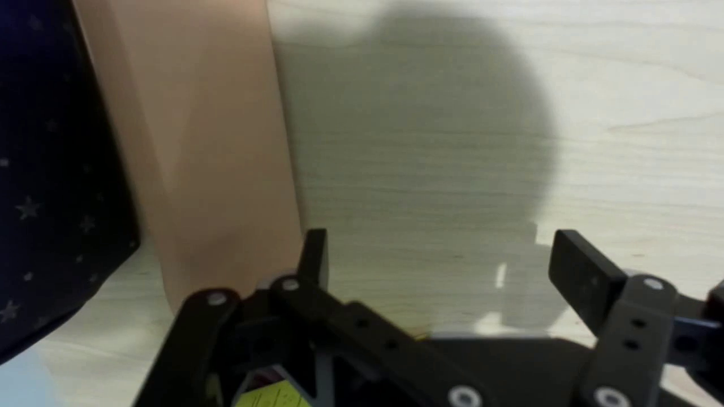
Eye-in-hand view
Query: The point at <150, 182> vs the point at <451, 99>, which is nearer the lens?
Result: The point at <150, 182>.
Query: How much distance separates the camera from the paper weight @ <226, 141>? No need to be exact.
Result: 6 inches.
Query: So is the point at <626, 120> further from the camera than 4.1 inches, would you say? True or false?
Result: True.
